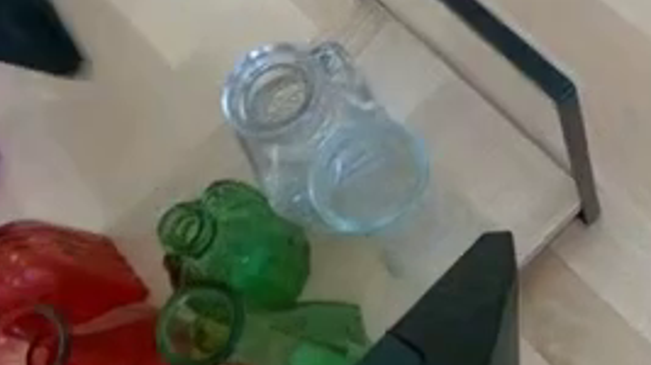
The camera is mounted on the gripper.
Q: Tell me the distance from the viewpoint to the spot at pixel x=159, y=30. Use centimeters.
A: 60.9 cm
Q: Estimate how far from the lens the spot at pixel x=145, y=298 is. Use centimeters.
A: 48.5 cm
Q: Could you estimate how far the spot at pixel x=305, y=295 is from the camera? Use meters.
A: 0.447 m
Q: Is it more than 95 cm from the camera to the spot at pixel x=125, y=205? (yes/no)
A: no
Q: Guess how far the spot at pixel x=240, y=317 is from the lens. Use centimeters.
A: 31.8 cm
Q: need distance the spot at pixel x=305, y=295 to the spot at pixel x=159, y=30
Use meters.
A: 0.261 m
